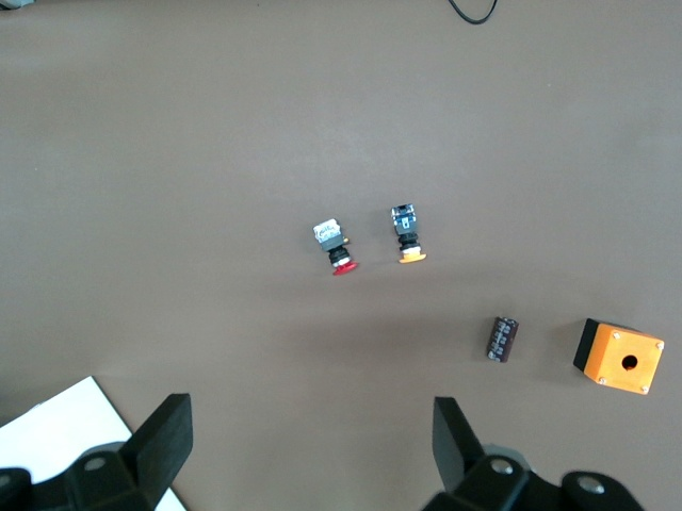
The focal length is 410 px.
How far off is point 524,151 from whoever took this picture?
582 millimeters
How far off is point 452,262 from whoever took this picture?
608 millimeters
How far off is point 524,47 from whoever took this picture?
564 millimeters
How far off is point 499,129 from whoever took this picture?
580 millimeters
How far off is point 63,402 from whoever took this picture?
592 millimeters
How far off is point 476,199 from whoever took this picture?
594 millimeters
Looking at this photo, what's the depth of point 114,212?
625 millimeters
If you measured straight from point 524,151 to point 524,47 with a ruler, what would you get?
142 millimeters
